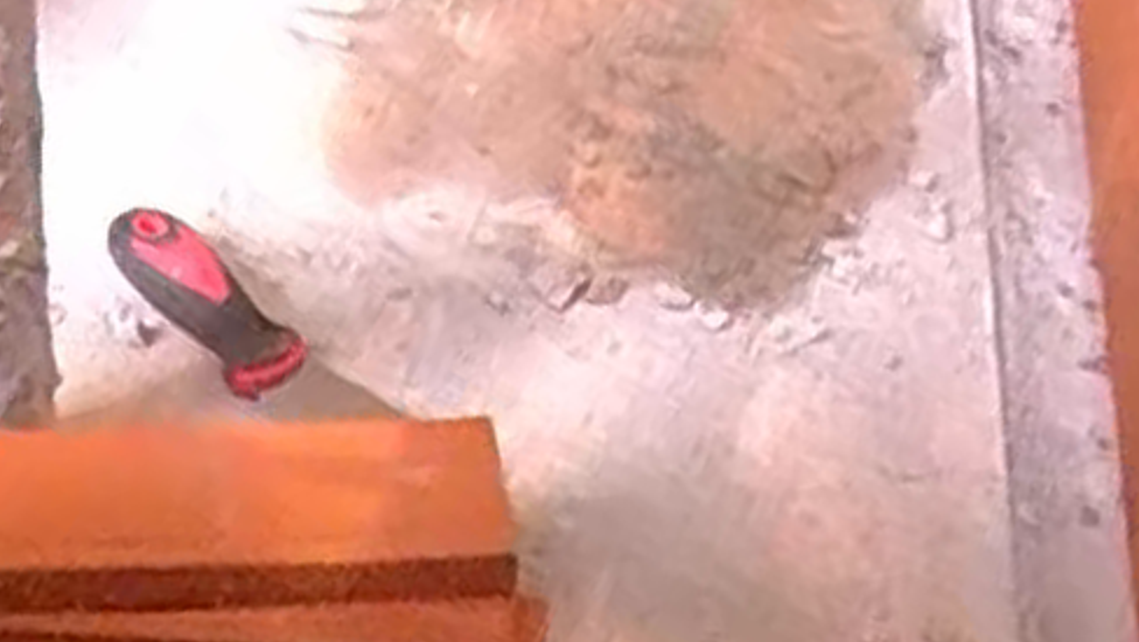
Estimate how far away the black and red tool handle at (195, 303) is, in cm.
75.3
